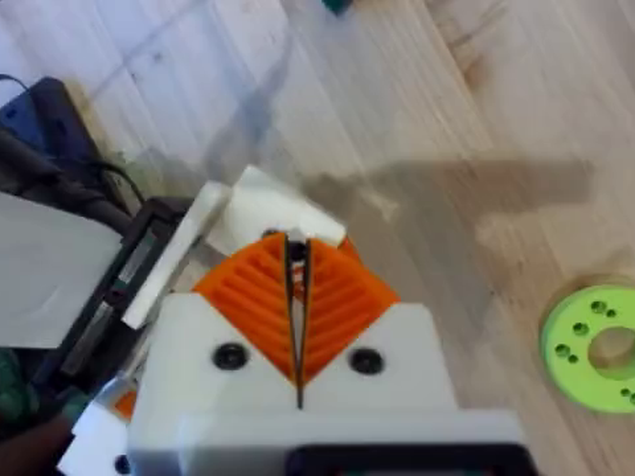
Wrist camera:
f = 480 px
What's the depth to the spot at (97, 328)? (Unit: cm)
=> Close to 20 cm.
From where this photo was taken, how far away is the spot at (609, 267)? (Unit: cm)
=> 35 cm from the camera.
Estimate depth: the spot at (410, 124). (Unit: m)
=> The camera is 0.36 m from the spot at (410, 124).
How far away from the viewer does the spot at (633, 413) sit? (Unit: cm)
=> About 36 cm from the camera.
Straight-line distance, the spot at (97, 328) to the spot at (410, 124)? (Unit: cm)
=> approx 26 cm
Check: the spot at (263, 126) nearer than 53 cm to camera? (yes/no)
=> yes
